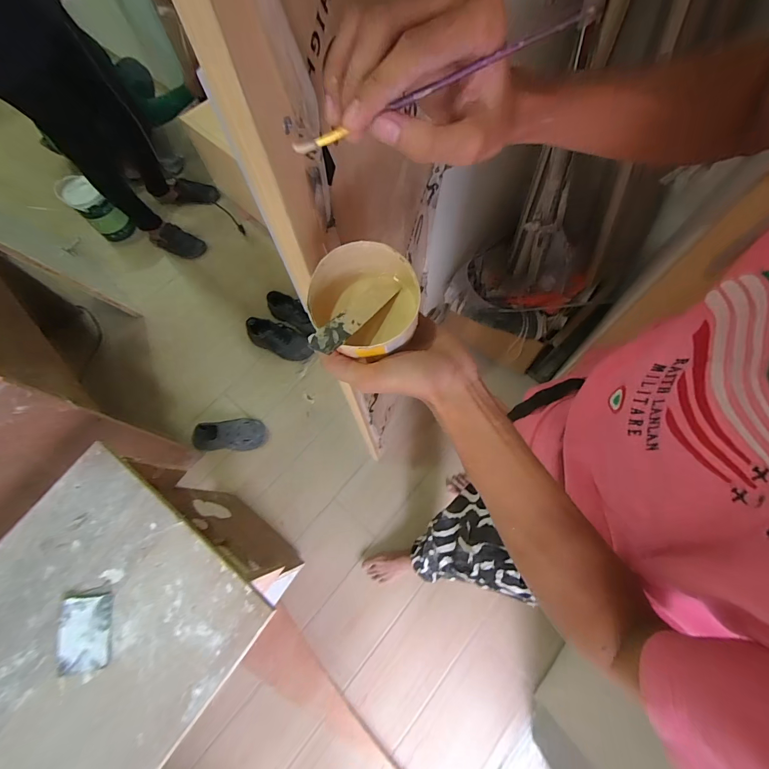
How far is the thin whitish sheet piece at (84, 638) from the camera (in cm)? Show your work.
Edges: (86, 592), (84, 674)
True span ~ 13.7 cm
Span in the image = sqrt((86 - 84)**2 + (674 - 592)**2) = 82 px
Focal length ~ 370 px
Distance = focal length * true span / span in the image = 370 * 13.7 / 82 = 61.8 cm
